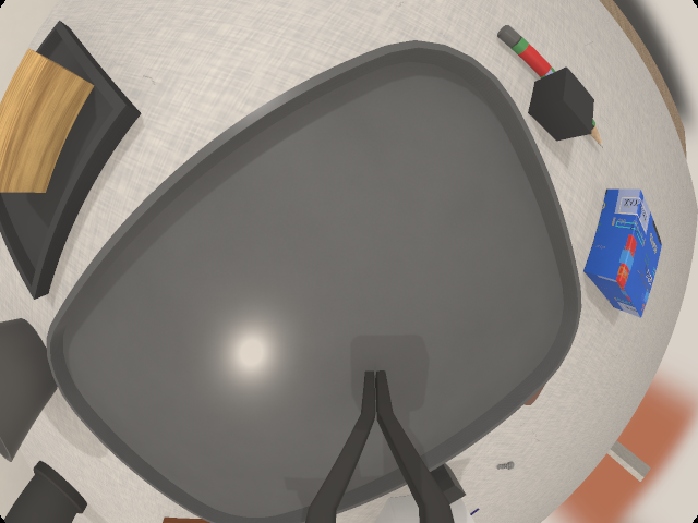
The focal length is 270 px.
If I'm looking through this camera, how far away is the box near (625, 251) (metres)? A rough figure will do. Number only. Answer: 0.11
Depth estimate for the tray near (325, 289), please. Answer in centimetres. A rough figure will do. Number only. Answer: 11
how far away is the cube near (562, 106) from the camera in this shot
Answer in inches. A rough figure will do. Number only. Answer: 4
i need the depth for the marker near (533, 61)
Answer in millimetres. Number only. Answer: 100
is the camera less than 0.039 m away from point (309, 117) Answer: Nope.
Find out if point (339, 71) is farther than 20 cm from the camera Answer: Nope.
